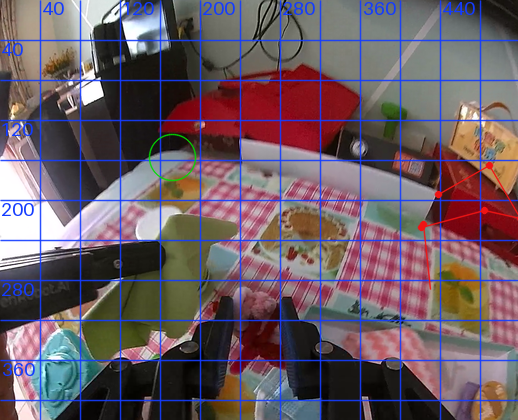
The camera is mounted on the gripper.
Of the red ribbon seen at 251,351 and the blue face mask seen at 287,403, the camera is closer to the red ribbon.
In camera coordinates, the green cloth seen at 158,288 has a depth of 13.1 cm.
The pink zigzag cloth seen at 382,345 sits 15.1 cm from the camera.
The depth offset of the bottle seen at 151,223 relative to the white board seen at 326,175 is -21.6 cm.
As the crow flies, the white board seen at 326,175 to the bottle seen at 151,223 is 32.0 cm.
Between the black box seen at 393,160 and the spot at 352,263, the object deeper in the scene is the black box seen at 393,160.
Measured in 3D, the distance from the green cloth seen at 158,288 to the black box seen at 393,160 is 39.1 cm.
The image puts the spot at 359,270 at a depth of 25.8 cm.
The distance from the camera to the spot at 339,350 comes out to 6.9 cm.
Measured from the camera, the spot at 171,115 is 63.2 cm away.
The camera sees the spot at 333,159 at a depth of 39.9 cm.
